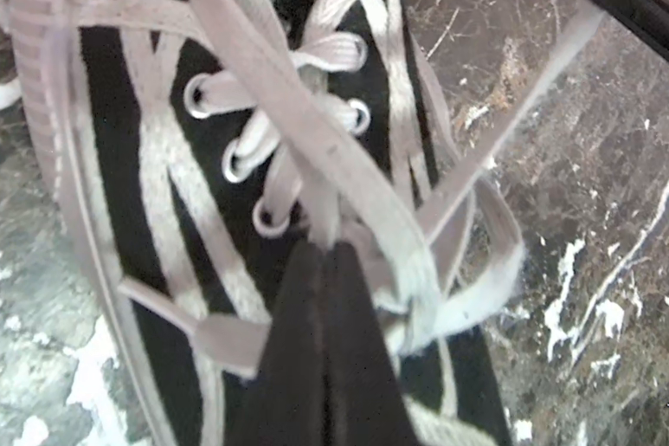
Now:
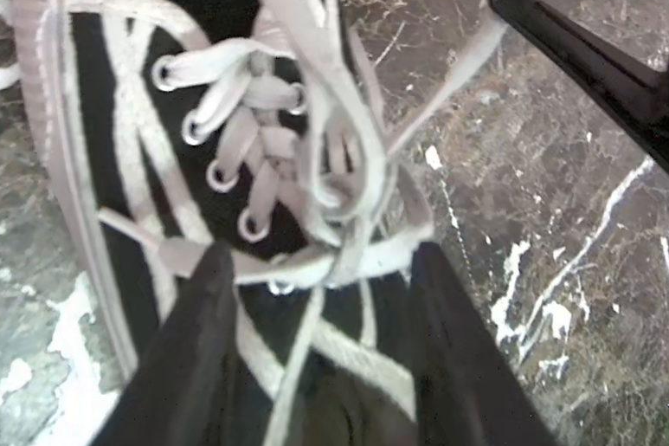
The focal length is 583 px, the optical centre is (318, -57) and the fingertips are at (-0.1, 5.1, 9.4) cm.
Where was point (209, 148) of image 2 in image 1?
[255, 185]
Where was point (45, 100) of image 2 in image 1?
[53, 133]
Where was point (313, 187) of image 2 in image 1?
[378, 232]
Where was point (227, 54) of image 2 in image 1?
[273, 70]
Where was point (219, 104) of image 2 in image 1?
[265, 132]
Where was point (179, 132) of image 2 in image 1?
[218, 168]
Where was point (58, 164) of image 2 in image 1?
[72, 208]
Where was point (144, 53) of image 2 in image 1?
[174, 73]
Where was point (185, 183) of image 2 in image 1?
[228, 233]
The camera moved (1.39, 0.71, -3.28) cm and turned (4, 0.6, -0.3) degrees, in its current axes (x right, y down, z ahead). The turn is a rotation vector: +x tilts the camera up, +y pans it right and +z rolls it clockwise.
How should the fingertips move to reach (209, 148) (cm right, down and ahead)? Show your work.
Match in image 1: (255, 185)
Lens distortion: small
Corrected for the turn = (255, 185) rotated by (-4, -0.6, 0.3) degrees = (245, 234)
Parallax in y = 234 - 148 = 86 px
Pixels from centre = 234 - (-57) = 291 px
Depth = (focal length · move down - pixels from centre · move ahead) / parallax = (583 · 0.71 - 291 · (-3.28)) / 86 = (413.93 - (-954.48)) / 86 = 1368.41 / 86 = 15.9 cm
Right of the camera ≈ -3.0 cm
Down from the camera ≈ 5.2 cm
Offset = (right, down, depth) - fingertips = (-3.0, 5.2, 15.9) - (-0.1, 5.1, 9.4) = (-2.9, 0.1, 6.5) cm
If I closed now, would that point be between the fingertips? no
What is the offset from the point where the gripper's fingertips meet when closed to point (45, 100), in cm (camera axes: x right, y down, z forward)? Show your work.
Match in image 1: (53, 133)
Lens distortion: small
Corrected for the turn = (53, 133) rotated by (-4, -0.6, 0.3) degrees = (37, 179)
Parallax in y = 179 - 100 = 79 px
Pixels from centre = 179 - (-57) = 236 px
Depth = (focal length · move down - pixels from centre · move ahead) / parallax = (583 · 0.71 - 236 · (-3.28)) / 79 = (413.93 - (-774.08)) / 79 = 1188.01 / 79 = 15.0 cm
Right of the camera ≈ -7.1 cm
Down from the camera ≈ 3.8 cm
Offset = (right, down, depth) - fingertips = (-7.1, 3.8, 15.0) - (-0.1, 5.1, 9.4) = (-7.0, -1.3, 5.6) cm
If I closed now, would that point be between the fingertips? no
